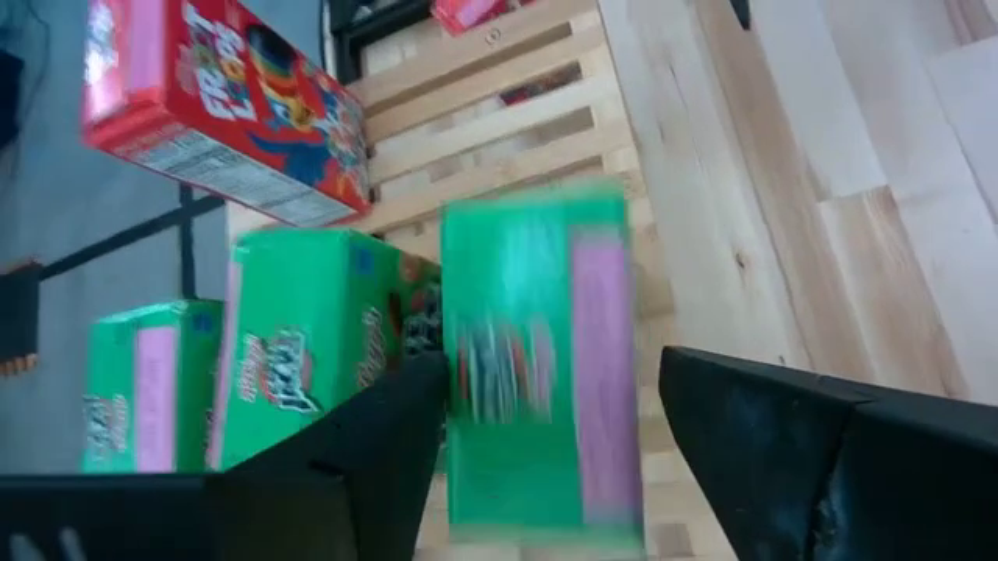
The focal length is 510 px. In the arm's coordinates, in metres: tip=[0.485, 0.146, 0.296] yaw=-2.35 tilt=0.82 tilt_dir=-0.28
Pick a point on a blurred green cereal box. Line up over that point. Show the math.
Blurred green cereal box: pixel (538, 374)
Where the gripper would land: (550, 374)
Error right in the image ≈ -0.001 m
Error up in the image ≈ 0.000 m
Image right, in the arm's axes = (cos(yaw), sin(yaw)) = (cos(-2.35), sin(-2.35)) = (-0.703, -0.711)
Image up, in the arm's axes = (-sin(yaw), cos(yaw)) = (0.711, -0.703)
Move = error right × image right + error up × image up = -0.001 × (-0.703, -0.711) + 0.000 × (0.711, -0.703) = (0.001, 0.001) m
Target = tip + move = (0.485, 0.146) + (0.001, 0.001) = (0.486, 0.147) m
Length of the move = √(0.001² + 0.001²) = 0.001 m
Lined up already (within 0.02 m)? 0.001 < 0.02, so yes
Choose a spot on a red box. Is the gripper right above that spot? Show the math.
Red box: pixel (236, 109)
Where the gripper would land: (550, 374)
Error right in the image ≈ -0.132 m
Error up in the image ≈ 0.117 m
Image right, in the arm's axes = (cos(yaw), sin(yaw)) = (cos(-2.35), sin(-2.35)) = (-0.703, -0.711)
Image up, in the arm's axes = (-sin(yaw), cos(yaw)) = (0.711, -0.703)
Move = error right × image right + error up × image up = -0.132 × (-0.703, -0.711) + 0.117 × (0.711, -0.703) = (0.176, 0.012) m
Target = tip + move = (0.485, 0.146) + (0.176, 0.012) = (0.661, 0.158) m
Length of the move = √(0.176² + 0.012²) = 0.176 m
Lined up (within 0.02 m)? 0.176 ≥ 0.02, so no
